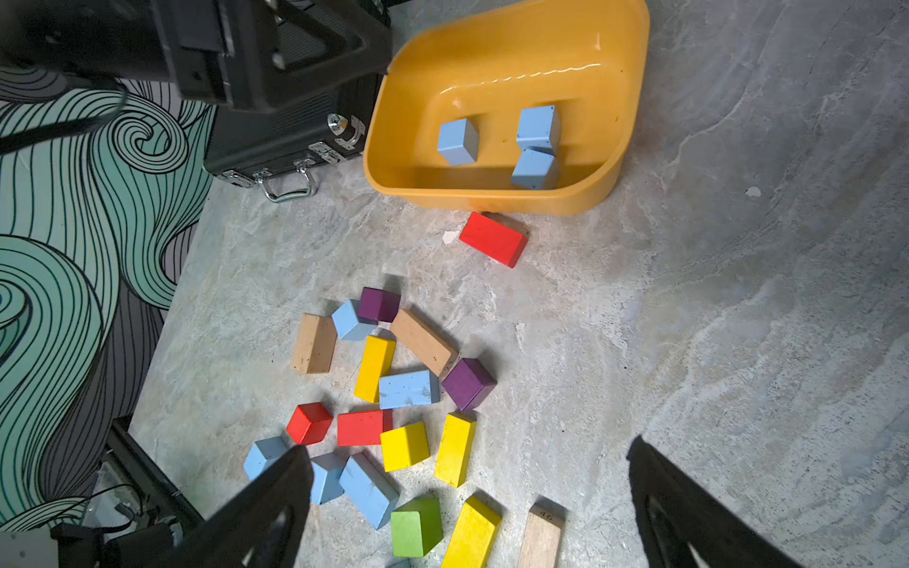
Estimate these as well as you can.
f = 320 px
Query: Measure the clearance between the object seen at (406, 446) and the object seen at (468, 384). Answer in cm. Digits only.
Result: 5
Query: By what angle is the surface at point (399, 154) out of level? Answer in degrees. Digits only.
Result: 77
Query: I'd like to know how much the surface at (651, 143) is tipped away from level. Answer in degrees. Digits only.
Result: 0
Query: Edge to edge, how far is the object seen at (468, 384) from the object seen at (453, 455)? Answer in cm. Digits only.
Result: 1
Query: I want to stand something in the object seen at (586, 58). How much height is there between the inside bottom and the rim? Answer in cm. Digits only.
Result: 6
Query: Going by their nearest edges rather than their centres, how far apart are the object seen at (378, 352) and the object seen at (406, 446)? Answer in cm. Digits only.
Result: 4
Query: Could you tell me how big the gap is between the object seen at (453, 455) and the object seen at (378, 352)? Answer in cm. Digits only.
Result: 8
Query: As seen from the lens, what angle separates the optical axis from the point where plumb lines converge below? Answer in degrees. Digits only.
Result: 30
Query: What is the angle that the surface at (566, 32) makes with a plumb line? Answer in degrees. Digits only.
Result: 10
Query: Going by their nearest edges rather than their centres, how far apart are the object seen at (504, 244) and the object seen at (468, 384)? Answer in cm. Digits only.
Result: 8
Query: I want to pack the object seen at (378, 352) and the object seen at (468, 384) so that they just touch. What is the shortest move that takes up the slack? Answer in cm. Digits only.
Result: 8
